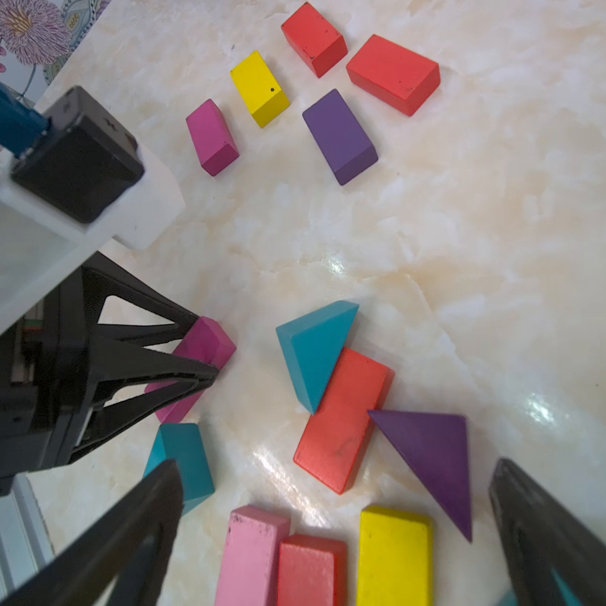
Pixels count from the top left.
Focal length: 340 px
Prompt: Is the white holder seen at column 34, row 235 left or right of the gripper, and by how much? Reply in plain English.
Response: Roughly 0.103 m to the left for the white holder seen at column 34, row 235.

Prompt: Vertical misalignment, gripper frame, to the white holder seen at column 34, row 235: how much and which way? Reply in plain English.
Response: Should be 0.052 m up.

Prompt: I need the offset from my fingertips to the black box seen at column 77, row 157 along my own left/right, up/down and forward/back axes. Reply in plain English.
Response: Head 0.076 m to the left, 0.076 m up and 0.040 m forward.

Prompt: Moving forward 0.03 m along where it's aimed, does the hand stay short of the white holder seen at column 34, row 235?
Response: yes

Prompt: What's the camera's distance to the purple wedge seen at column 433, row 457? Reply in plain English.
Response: The purple wedge seen at column 433, row 457 sits about 0.135 m away.

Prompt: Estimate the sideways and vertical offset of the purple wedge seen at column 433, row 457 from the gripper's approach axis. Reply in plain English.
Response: To line the gripper up with the purple wedge seen at column 433, row 457 in its own frame, it should move 0.038 m to the right and 0.027 m down.

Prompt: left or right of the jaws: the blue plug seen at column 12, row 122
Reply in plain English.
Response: Left!

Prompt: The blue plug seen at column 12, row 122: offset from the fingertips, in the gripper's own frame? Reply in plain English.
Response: In the end effector's own frame, reaching the blue plug seen at column 12, row 122 takes a move of 0.089 m to the left, 0.085 m up and 0.039 m forward.

